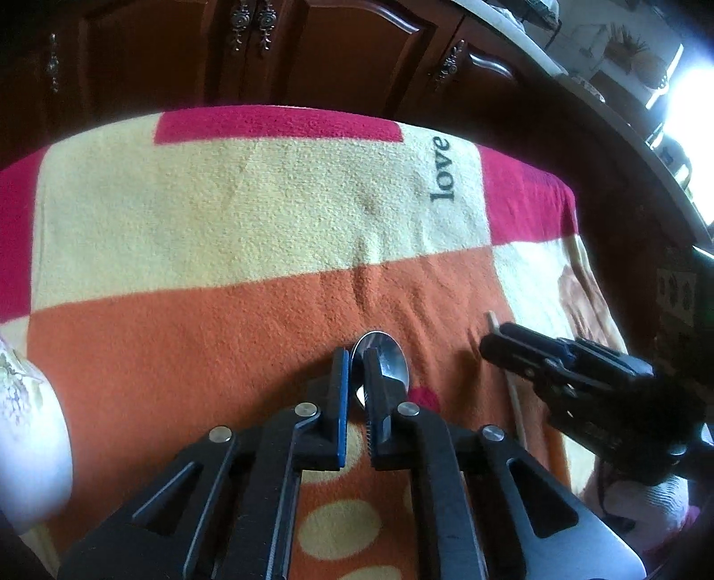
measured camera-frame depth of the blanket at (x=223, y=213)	0.131 meters
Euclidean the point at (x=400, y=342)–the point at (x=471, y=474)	0.090 meters
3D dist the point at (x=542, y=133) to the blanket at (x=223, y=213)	0.877 meters
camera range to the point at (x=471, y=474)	0.063 meters
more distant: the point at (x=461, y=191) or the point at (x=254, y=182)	the point at (x=461, y=191)
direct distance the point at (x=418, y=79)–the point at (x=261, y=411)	0.662 meters
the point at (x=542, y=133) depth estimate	0.565 meters
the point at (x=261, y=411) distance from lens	0.109 meters
